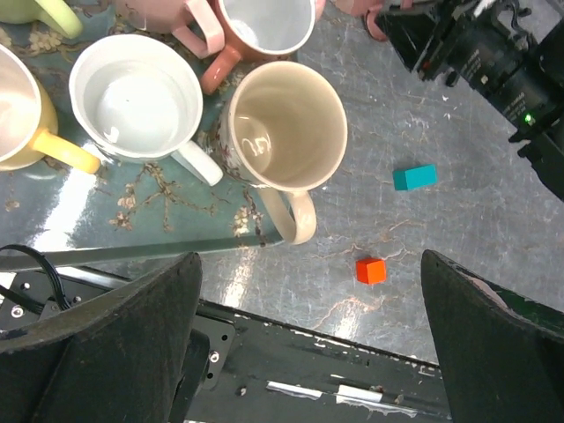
If this image were rotated 180 degrees, which side of the gripper would the teal block located at (413, 178) be on, left or right? -> left
Does the teal block located at (413, 178) fall inside the right half of the frame? -> yes
If you ran np.flipud on the photo, which side would the tray located at (138, 211) appear on, right or left? -> left
